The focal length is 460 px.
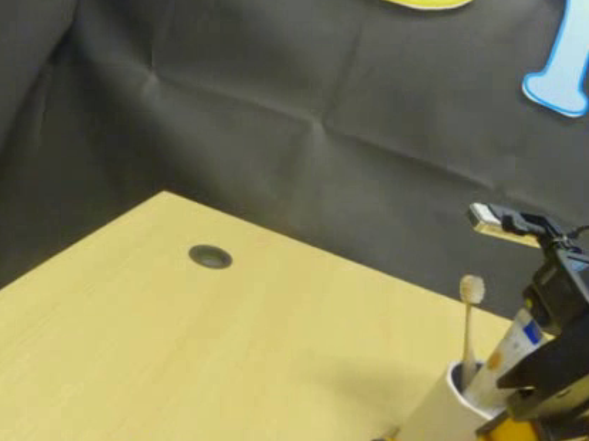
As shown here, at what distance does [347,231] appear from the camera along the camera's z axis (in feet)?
2.65

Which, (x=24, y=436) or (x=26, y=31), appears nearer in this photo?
(x=24, y=436)

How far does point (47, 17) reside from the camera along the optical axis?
0.77m

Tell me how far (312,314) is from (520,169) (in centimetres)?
48.5

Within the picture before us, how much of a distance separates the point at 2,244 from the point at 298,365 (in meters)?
0.81

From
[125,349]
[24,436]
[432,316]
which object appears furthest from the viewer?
[432,316]

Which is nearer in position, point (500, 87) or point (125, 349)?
point (125, 349)

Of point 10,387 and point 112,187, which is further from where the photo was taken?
point 112,187

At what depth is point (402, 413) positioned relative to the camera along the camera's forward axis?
1.387ft

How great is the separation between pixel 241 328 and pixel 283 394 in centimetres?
10.8

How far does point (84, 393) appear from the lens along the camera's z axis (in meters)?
0.32

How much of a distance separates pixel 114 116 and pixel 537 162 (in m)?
0.82

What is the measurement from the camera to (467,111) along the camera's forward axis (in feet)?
2.45

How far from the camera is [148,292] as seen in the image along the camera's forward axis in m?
0.49

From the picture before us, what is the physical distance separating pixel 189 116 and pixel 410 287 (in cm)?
53.6

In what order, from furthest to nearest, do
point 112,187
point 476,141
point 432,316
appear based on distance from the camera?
point 112,187
point 476,141
point 432,316

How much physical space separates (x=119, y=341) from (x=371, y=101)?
61.0 centimetres

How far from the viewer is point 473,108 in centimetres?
74.3

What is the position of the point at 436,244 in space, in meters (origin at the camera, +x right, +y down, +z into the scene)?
(0.254, 0.046, 0.783)

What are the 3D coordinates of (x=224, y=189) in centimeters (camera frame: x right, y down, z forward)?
(-12.9, -6.7, 83.8)

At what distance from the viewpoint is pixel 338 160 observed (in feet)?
2.61

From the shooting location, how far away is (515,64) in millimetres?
717

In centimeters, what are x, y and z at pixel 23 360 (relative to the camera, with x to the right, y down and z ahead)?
(-23.2, 13.4, 32.4)
